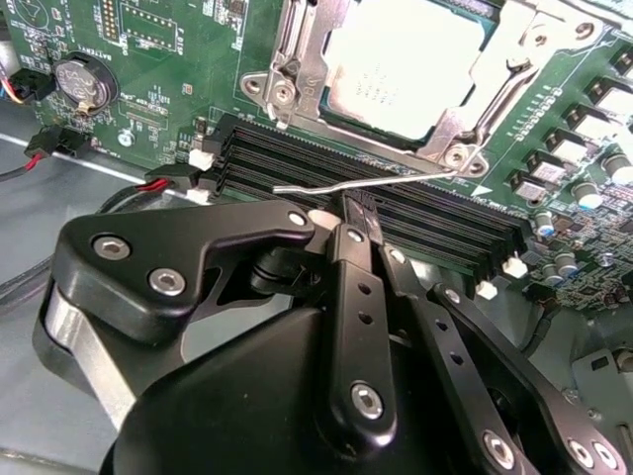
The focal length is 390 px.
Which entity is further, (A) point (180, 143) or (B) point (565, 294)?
(B) point (565, 294)

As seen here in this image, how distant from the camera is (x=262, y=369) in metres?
0.07

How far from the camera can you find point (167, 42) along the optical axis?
0.463 feet

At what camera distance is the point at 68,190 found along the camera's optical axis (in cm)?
17.7

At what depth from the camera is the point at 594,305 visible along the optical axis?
20.8 centimetres

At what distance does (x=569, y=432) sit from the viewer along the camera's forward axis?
81 millimetres

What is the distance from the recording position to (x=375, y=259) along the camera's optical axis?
0.415 feet

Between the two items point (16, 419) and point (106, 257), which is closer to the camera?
point (106, 257)

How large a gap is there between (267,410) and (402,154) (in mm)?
118

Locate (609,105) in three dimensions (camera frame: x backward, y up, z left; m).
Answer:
(-0.124, 0.042, -0.095)

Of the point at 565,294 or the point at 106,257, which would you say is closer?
the point at 106,257

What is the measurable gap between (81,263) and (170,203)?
0.407ft

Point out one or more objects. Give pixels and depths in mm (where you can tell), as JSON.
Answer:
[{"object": "cpu cover", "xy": [499, 74], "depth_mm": 124}, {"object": "thin wire locking lever", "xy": [313, 191]}]

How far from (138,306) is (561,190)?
163 mm

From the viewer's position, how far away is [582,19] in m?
0.11

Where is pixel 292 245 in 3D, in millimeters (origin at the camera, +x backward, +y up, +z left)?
(-110, -3, 7)

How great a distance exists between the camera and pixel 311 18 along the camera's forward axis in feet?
0.40

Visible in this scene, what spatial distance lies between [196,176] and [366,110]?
7.6 centimetres
